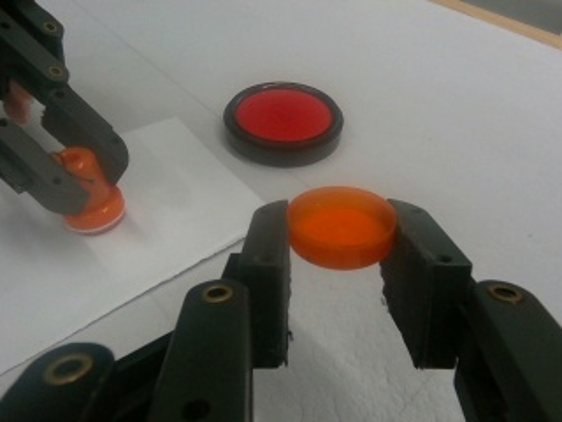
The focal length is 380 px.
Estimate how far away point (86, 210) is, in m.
0.16
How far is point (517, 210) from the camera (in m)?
0.20
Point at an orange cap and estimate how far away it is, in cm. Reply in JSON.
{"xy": [100, 215], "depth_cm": 16.0}
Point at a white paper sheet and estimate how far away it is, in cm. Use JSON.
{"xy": [30, 278], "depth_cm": 15.1}
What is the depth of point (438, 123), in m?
0.25
